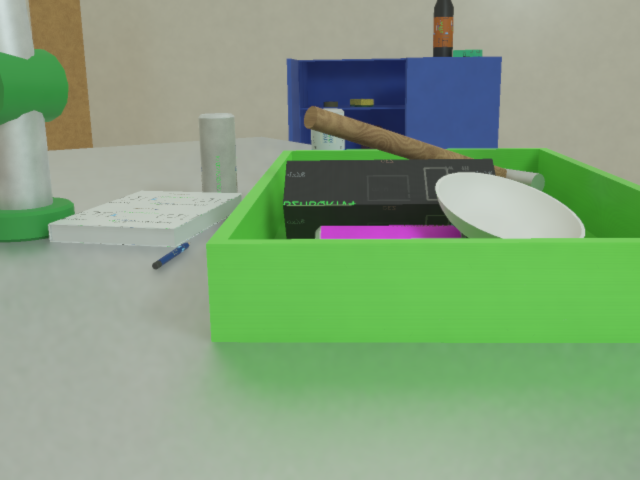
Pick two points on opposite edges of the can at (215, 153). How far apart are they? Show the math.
Physical size ≈ 5.1 cm
Edges: (200, 154), (235, 152)
Size in pixels = √((235 − 200)² + (154 − 152)²) = 35 px
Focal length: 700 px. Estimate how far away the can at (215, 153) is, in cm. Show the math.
Distance from the camera = focal length × physical size / size in pixels = 700 × 5.1 / 35 = 102.0 cm
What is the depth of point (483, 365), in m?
0.471
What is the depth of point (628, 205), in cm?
71.5
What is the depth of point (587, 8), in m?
3.952
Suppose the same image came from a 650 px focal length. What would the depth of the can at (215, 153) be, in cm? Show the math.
Distance from the camera = focal length × physical size / size in pixels = 650 × 5.1 / 35 = 94.7 cm
